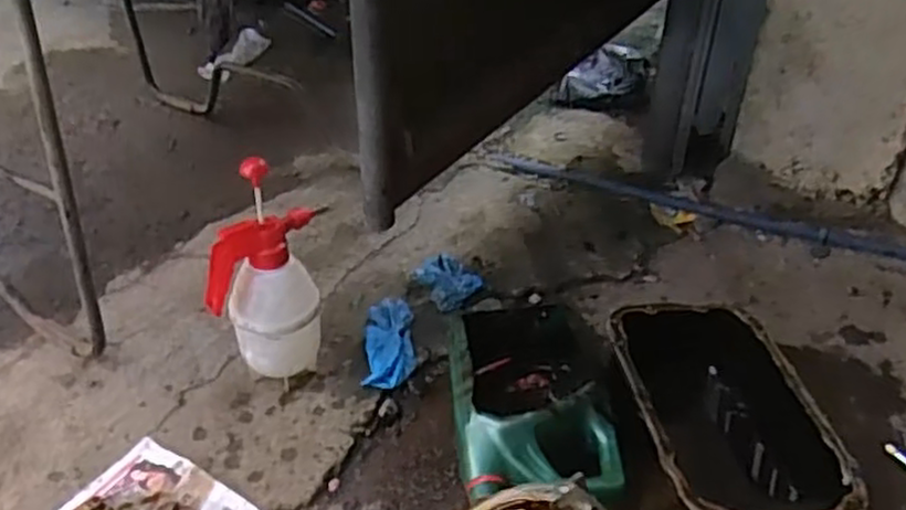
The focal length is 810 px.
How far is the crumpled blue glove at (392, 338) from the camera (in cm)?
118.8
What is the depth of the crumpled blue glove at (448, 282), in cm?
129.8
